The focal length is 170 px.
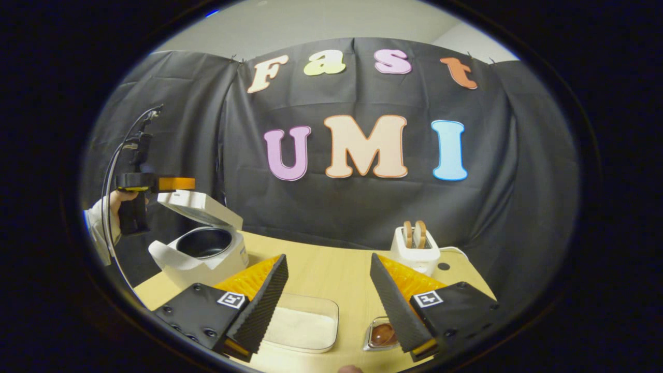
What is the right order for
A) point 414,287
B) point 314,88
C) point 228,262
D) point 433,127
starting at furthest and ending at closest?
point 314,88 → point 433,127 → point 228,262 → point 414,287

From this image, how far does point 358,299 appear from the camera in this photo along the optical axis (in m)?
0.36

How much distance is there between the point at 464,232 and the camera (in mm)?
573

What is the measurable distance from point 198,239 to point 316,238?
55.7 centimetres

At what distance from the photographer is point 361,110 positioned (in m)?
0.63

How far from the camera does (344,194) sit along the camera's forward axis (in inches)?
28.66

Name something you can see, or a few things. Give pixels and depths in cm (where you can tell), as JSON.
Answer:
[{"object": "rice cooker", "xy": [204, 252], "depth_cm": 40.2}, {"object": "worktop", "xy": [331, 272], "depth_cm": 48.5}, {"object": "white toaster", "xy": [416, 252], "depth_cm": 35.3}, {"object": "brown egg", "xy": [383, 334]}]

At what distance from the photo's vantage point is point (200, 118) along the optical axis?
63.5cm

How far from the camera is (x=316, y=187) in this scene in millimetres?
759

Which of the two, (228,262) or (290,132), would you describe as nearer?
(228,262)

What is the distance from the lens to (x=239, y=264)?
0.36 meters

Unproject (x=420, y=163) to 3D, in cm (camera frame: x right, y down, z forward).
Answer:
(38.0, -13.0, 62.4)

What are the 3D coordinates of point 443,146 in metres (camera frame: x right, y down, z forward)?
(0.484, -0.213, 0.575)

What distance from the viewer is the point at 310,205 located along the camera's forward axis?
0.78m

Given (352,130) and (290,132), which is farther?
(290,132)

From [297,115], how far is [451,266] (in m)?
0.98

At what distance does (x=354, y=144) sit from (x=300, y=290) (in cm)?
63.1

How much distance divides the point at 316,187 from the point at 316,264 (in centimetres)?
38.7
